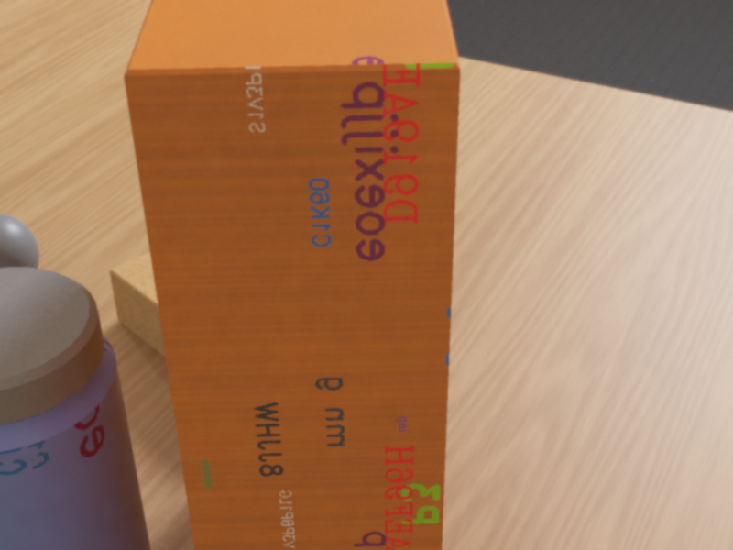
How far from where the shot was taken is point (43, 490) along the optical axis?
299 millimetres

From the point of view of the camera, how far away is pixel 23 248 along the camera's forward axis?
0.500 metres

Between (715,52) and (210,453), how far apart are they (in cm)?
270.6

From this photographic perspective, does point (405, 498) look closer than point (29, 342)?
Yes

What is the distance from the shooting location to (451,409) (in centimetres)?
45.1

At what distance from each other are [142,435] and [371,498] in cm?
22.1

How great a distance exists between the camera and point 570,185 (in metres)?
0.595

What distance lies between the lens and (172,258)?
0.666ft

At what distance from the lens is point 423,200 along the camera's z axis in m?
0.197

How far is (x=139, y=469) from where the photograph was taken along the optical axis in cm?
42.5

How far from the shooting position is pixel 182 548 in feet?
1.290

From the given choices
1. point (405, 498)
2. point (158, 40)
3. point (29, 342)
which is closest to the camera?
point (158, 40)

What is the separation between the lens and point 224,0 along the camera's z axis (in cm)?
20.7

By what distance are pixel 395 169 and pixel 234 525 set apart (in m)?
0.095

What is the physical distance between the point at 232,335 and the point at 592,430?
25.9cm

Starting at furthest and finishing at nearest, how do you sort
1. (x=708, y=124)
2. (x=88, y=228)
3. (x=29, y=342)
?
(x=708, y=124)
(x=88, y=228)
(x=29, y=342)

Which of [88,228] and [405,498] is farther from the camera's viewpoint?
[88,228]

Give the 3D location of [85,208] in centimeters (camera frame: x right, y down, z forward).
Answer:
(-14.7, -3.5, 58.2)

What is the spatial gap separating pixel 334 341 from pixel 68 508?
0.426ft

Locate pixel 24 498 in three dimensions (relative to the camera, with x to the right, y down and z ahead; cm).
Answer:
(-9.2, 6.0, 29.8)

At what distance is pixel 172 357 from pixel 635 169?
44.0 centimetres

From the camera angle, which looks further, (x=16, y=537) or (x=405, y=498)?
(x=16, y=537)

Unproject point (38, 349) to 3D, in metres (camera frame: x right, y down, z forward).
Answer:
(-0.085, 0.019, 0.289)
